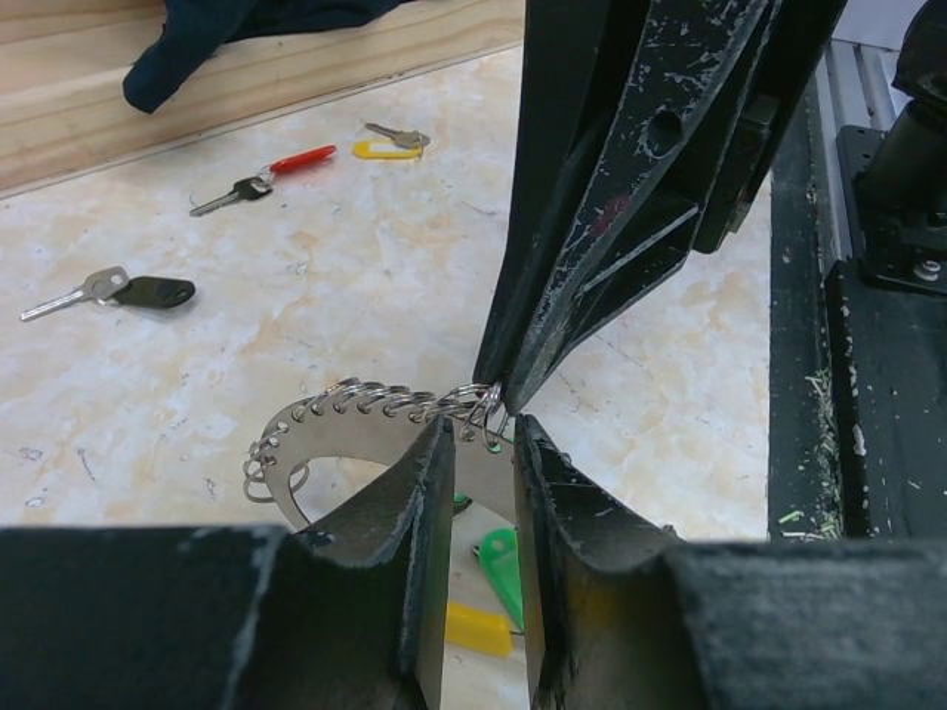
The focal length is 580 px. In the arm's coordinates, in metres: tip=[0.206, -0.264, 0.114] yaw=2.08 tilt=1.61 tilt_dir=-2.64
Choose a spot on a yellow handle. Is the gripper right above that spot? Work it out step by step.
Yellow handle: at (478, 629)
Where the gripper would land: (484, 472)
Gap right in the image ~ -0.001 m
Gap up in the image ~ -0.020 m
Image right, in the arm's axes = (cos(yaw), sin(yaw)) = (cos(2.08), sin(2.08)) = (-0.487, 0.873)
Image up, in the arm's axes = (-sin(yaw), cos(yaw)) = (-0.873, -0.487)
Move = gap right * image right + gap up * image up = -0.001 * (-0.487, 0.873) + (-0.020) * (-0.873, -0.487) = (0.018, 0.009) m
New position = tip + move = (0.206, -0.264) + (0.018, 0.009) = (0.224, -0.255) m
Distance to move = sqrt(0.018**2 + 0.009**2) = 0.02012 m
Lined up (within 0.02 m)? 0.02012 >= 0.02, so no
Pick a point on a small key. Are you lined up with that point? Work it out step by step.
Small key: at (107, 281)
Where the gripper would land: (484, 472)
Gap right in the image ~ -0.206 m
Gap up in the image ~ 0.154 m
Image right, in the arm's axes = (cos(yaw), sin(yaw)) = (cos(2.08), sin(2.08)) = (-0.487, 0.873)
Image up, in the arm's axes = (-sin(yaw), cos(yaw)) = (-0.873, -0.487)
Move = gap right * image right + gap up * image up = -0.206 * (-0.487, 0.873) + 0.154 * (-0.873, -0.487) = (-0.034, -0.255) m
New position = tip + move = (0.206, -0.264) + (-0.034, -0.255) = (0.172, -0.519) m
Distance to move = sqrt((-0.034)**2 + (-0.255)**2) = 0.257 m
Lined up (within 0.02 m)? 0.257 >= 0.02, so no
